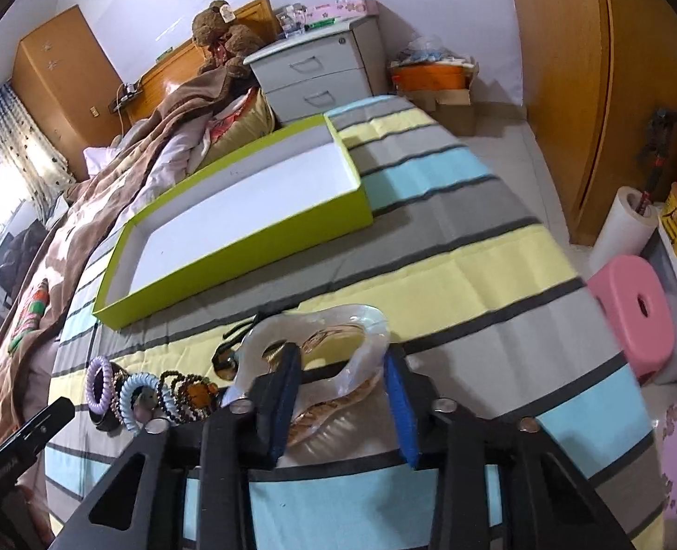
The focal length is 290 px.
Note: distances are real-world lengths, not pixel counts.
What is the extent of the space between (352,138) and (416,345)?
0.750 feet

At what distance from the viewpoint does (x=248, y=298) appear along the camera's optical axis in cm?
19.4

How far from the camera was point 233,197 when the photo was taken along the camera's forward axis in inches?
11.06

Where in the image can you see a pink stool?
(635, 312)

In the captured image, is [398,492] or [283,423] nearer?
[283,423]

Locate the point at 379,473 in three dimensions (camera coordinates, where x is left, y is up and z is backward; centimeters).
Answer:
(-1.9, -9.1, -10.8)

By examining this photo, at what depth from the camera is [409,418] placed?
7.2 cm

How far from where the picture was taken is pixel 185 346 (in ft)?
0.615

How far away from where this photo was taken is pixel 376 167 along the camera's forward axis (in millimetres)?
235

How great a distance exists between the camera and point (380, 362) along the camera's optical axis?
0.380 ft

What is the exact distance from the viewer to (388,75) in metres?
1.000

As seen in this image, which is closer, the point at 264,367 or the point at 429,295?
the point at 264,367

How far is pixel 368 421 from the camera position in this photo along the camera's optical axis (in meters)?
0.125

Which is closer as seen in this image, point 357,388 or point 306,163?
point 357,388

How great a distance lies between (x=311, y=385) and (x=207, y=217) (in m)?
0.231

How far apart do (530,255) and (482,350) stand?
0.068 meters

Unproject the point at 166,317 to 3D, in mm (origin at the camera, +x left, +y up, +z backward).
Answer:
(148, -36, -213)

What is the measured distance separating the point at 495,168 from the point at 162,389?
1.116m
